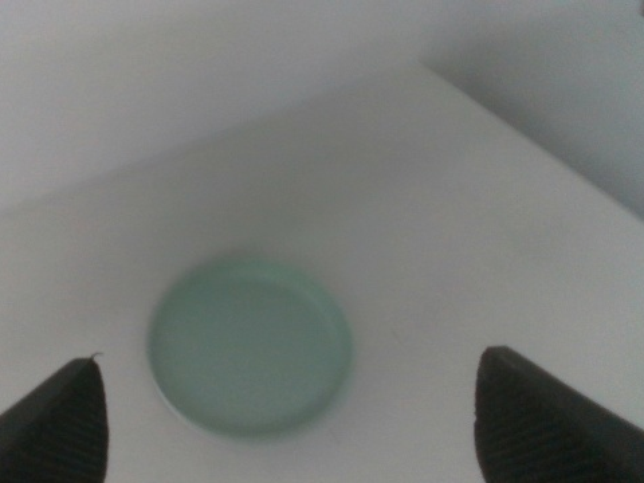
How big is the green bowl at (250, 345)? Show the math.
Physical size ~ 19.0 cm
Edges: (148, 347), (352, 347)
Size in pixels = 352 - 148 = 204 px
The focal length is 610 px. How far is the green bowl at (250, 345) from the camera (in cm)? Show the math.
Distance from the camera = focal length * physical size / size in pixels = 610 * 19.0 / 204 = 56.8 cm
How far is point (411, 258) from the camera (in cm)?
65.7
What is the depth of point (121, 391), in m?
0.535
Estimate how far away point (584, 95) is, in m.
0.862
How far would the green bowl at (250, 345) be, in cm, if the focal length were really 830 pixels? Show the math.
Distance from the camera = focal length * physical size / size in pixels = 830 * 19.0 / 204 = 77.3 cm
